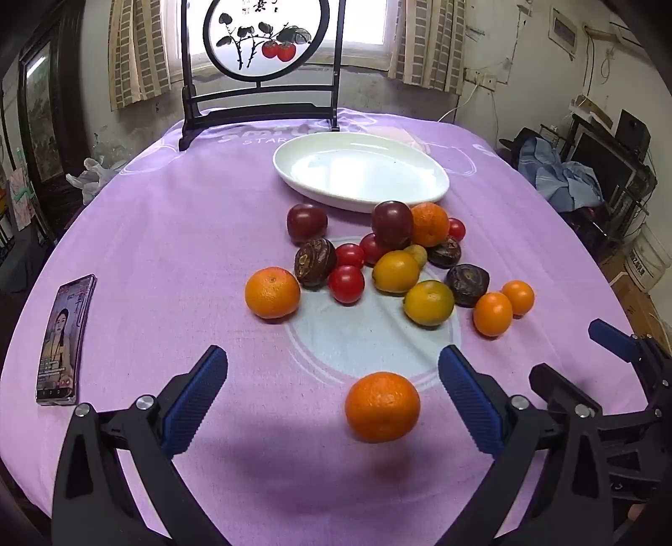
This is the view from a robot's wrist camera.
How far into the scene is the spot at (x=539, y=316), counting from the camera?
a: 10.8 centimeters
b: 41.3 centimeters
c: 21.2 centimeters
c: 21.2 centimeters
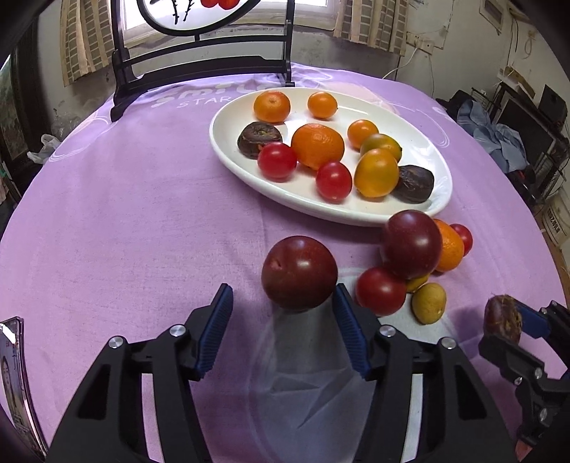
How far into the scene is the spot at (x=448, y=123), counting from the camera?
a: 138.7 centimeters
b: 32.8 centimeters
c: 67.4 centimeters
b: 32.8 centimeters
